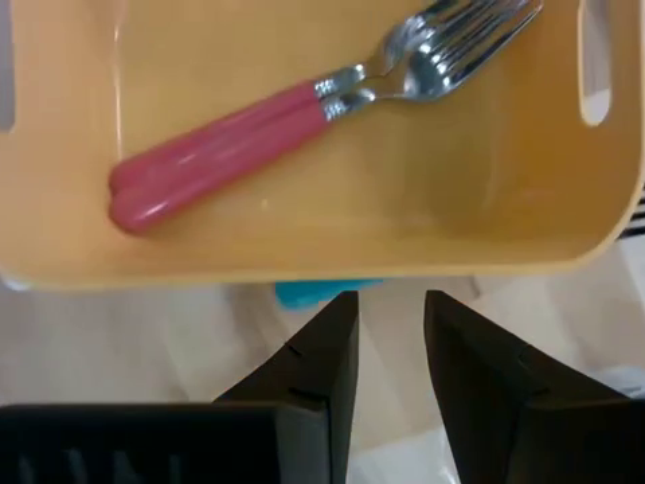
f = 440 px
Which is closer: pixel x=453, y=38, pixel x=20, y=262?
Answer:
pixel x=20, y=262
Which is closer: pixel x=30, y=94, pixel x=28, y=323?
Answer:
pixel x=30, y=94
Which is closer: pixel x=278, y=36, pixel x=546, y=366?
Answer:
pixel x=546, y=366
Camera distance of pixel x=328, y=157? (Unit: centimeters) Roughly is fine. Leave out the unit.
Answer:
20
